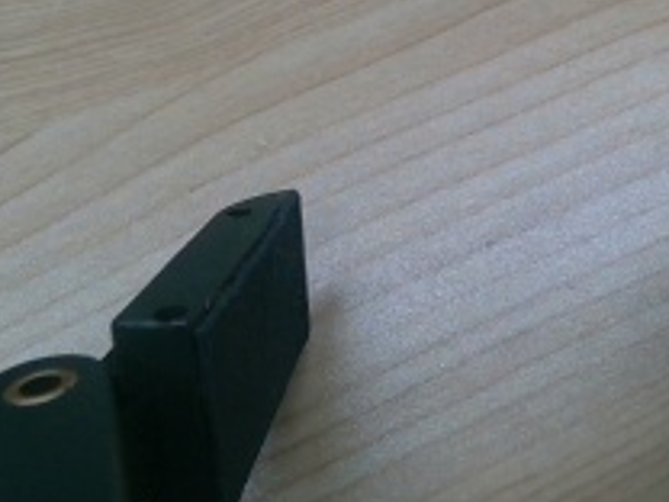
> The surface at x=271, y=207 — depth? A rough figure will do.
Its depth is about 3 inches.
> Camera-wise, the surface at x=201, y=333 or the surface at x=419, y=246, which is closer?
The nearer one is the surface at x=201, y=333.
> depth from camera for the surface at x=490, y=242
A rough figure will do.
4 inches from the camera.
> Which of these is closer to the viewer: the surface at x=127, y=400 or the surface at x=217, y=104?
Should be the surface at x=127, y=400.
> Depth reading at the surface at x=27, y=217? A rough figure will do.
About 5 inches.
